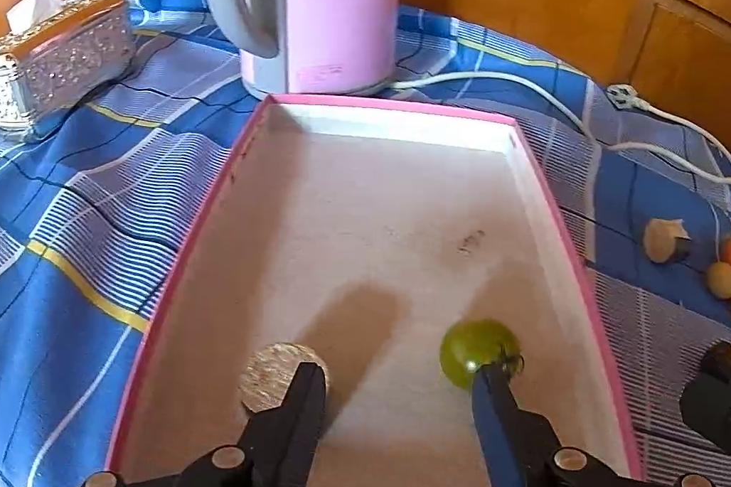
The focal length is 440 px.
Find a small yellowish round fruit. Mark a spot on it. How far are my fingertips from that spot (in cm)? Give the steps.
Where the fingertips would meet: at (395, 372), depth ≈ 13.1 cm
Small yellowish round fruit: at (473, 343), depth ≈ 16.9 cm
Ahead = object depth - fingertip depth = 16.9 - 13.1 = 3.8 cm
Right of the fingertips ≈ 3.1 cm
Down from the fingertips ≈ -0.1 cm
Distance = √(ahead² + right² + down²) = √(3.8² + 3.1² + (-0.1)²) = 4.9 cm
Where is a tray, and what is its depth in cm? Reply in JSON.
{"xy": [350, 227], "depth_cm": 24.7}
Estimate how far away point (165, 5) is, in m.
0.526
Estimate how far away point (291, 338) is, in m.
0.192
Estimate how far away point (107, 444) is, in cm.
14.1
